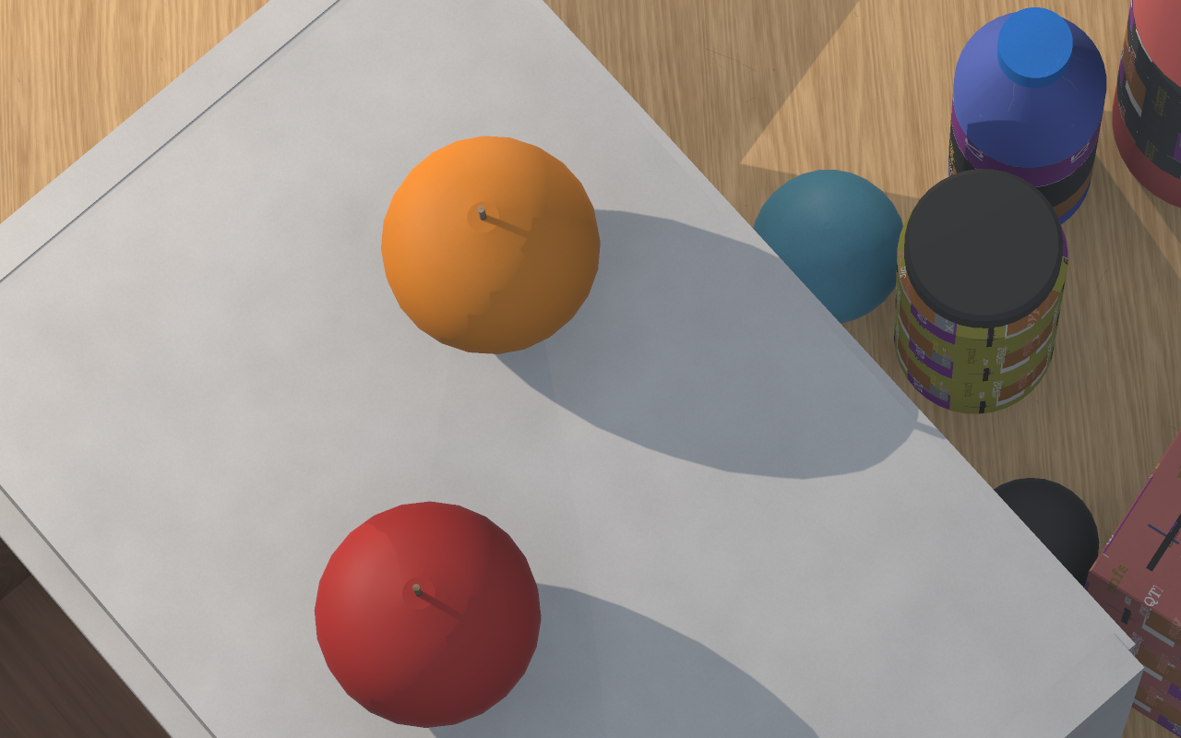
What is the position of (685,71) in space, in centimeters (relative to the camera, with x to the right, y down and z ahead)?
(4.2, -13.2, 205.5)

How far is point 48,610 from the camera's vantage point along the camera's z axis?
6.525 feet

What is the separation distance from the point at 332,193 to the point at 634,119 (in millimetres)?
116

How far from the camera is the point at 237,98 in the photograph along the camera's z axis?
5.745ft

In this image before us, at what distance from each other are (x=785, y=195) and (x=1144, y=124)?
6.08 inches

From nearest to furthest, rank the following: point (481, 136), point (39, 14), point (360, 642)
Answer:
point (360, 642) < point (481, 136) < point (39, 14)

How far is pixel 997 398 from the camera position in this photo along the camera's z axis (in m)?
1.982

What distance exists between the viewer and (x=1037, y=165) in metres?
1.925

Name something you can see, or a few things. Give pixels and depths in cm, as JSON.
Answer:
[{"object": "jar", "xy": [979, 291], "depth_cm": 186.5}, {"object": "bottle", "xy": [1030, 104], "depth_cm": 189.0}]

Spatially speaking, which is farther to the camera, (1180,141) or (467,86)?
(1180,141)

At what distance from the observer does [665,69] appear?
205.6cm

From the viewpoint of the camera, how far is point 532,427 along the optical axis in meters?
1.713

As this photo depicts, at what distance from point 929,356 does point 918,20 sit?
19.1cm

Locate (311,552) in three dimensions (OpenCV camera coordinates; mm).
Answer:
(-102, 67, 1706)

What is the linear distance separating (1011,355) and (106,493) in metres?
0.408

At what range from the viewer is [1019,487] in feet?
6.403

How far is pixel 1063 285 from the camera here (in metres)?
1.887

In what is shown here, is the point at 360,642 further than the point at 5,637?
No
